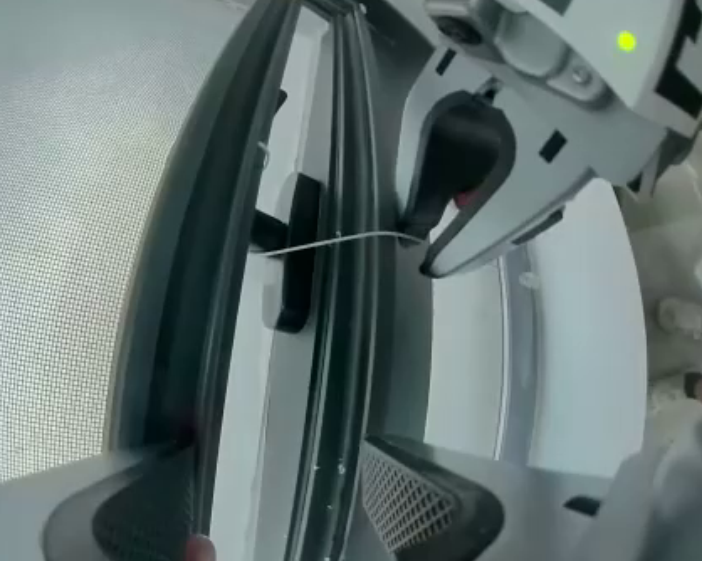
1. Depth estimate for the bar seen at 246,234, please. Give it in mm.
~118mm.
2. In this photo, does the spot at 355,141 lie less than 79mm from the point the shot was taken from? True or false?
False.
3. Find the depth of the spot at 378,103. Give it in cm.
~21cm.
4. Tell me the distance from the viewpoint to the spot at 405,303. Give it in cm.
~17cm.
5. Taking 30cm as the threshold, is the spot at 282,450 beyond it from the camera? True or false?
False.
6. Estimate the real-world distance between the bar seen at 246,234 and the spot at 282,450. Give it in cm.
~13cm.
